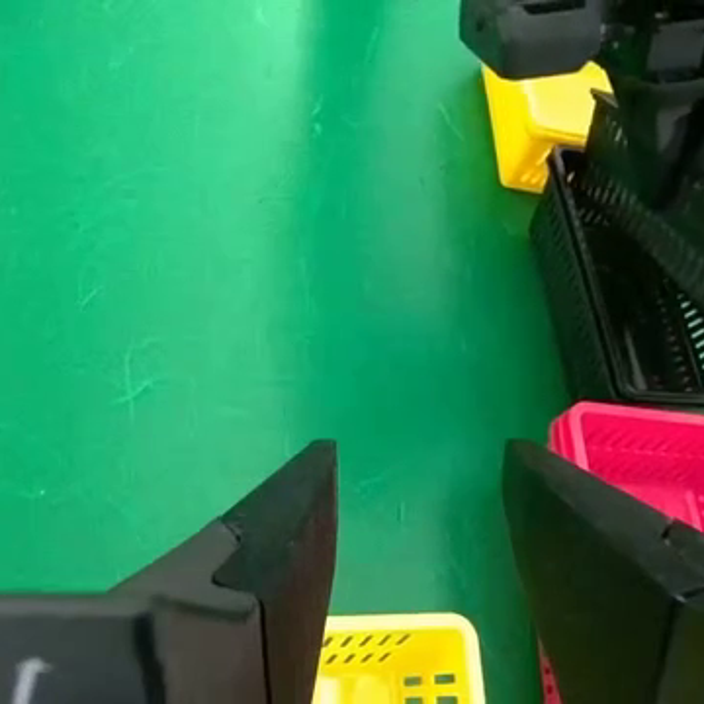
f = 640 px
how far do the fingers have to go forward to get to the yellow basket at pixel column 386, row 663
roughly 8.4 cm
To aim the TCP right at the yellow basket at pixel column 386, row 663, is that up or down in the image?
down
